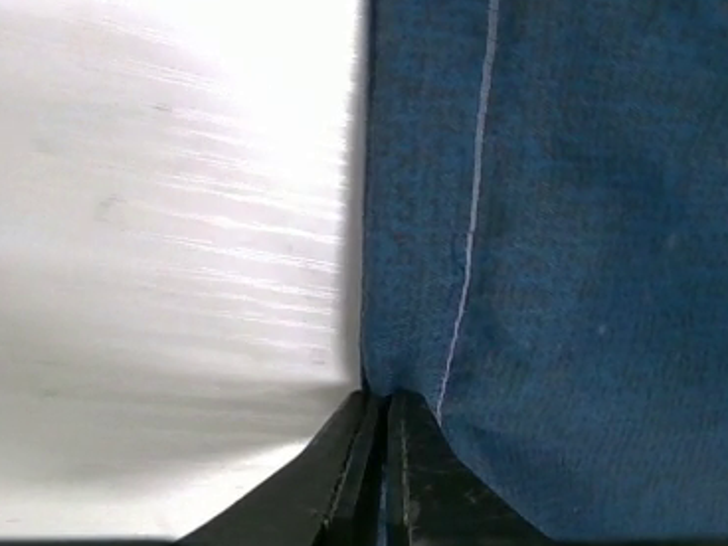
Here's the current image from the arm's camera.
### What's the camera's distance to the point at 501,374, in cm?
14.9cm

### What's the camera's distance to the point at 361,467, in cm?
10.4cm

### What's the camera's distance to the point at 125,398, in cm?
13.7cm

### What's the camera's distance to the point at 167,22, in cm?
12.0cm

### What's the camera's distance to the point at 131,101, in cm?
12.2cm

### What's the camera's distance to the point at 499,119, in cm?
13.4cm

